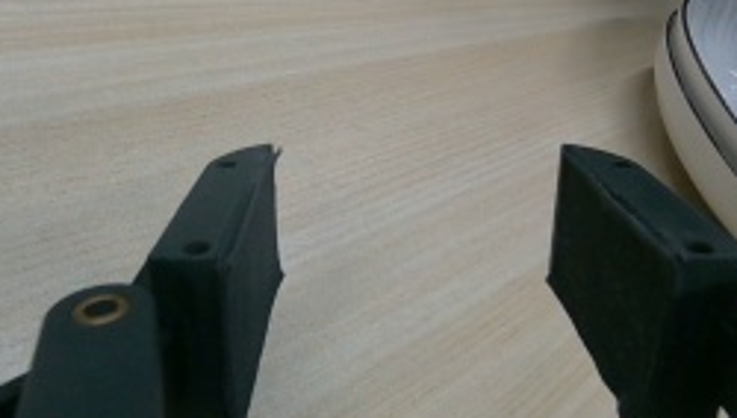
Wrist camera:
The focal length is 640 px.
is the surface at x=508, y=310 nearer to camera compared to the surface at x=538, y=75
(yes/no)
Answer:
Yes
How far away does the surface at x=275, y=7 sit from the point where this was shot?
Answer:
19.8 centimetres
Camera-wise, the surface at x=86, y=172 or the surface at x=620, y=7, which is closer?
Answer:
The surface at x=86, y=172
